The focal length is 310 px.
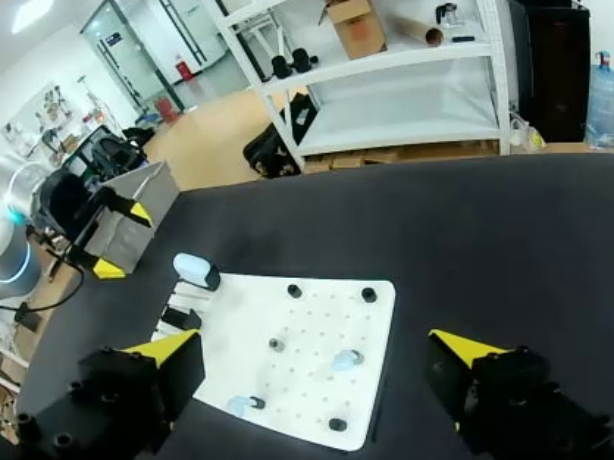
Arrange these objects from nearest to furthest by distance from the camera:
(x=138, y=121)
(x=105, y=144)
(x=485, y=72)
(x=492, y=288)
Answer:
(x=492, y=288), (x=485, y=72), (x=105, y=144), (x=138, y=121)

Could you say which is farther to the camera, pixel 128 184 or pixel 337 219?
pixel 128 184

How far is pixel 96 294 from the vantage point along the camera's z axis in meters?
0.516

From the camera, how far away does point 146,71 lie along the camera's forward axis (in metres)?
3.533

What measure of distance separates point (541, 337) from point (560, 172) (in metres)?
0.209

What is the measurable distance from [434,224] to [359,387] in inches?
7.24

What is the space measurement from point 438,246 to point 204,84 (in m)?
4.314

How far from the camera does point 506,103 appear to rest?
1.041 m

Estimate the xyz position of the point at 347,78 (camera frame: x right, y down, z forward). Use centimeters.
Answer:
(23.9, -93.4, 174.6)

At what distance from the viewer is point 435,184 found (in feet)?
1.134

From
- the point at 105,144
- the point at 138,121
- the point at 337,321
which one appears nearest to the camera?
the point at 337,321

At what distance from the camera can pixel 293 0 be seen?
137.3 cm

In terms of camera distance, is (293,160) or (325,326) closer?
(325,326)

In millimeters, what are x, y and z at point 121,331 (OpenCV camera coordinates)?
(-296, 160, 411)

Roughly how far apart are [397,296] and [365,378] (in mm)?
84

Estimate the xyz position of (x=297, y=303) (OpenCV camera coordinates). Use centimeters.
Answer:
(-1.0, 7.5, 31.4)

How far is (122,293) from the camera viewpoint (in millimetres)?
475

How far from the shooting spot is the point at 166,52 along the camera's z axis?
3329mm

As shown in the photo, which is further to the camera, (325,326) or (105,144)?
(105,144)

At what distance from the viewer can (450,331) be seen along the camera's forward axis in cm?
23.3

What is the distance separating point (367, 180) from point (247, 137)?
7.431 feet

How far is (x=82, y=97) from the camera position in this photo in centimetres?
315.5

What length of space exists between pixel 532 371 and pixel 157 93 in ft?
15.714
